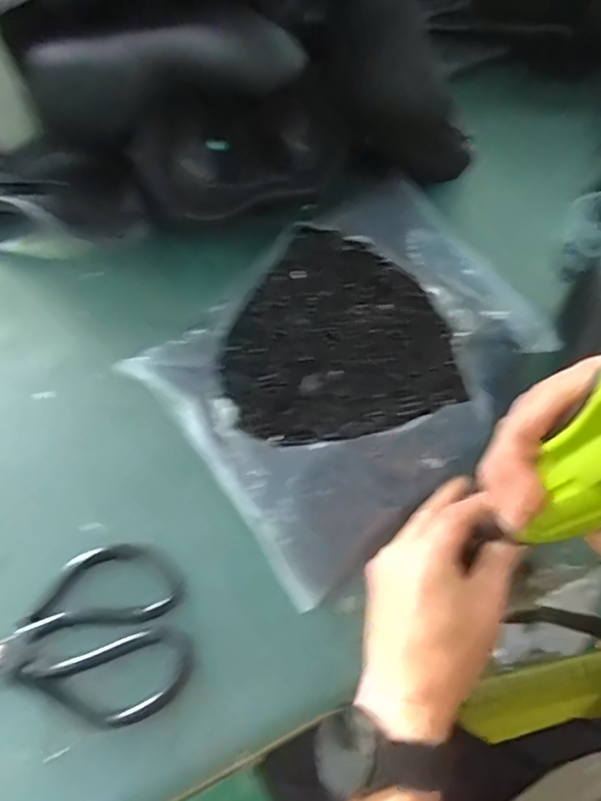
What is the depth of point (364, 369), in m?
0.410
